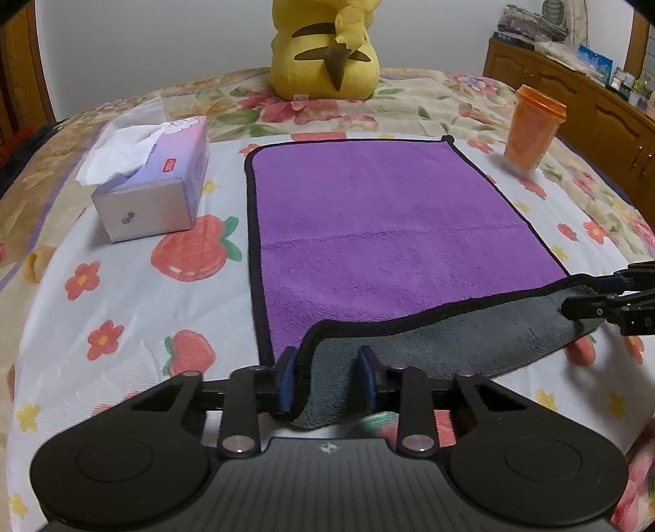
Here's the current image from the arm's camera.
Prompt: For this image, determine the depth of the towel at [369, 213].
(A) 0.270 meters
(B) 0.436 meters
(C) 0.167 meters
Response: (A)

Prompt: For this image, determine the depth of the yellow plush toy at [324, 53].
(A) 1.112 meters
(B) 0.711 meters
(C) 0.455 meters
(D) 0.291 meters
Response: (C)

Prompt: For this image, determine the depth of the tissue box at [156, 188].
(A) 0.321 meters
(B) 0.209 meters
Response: (B)

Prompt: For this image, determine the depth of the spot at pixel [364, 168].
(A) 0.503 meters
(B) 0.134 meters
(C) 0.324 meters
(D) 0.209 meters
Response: (C)

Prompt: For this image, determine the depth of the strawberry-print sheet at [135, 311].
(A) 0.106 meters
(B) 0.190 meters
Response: (B)

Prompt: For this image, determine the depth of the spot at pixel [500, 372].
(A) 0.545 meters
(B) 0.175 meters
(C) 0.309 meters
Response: (B)

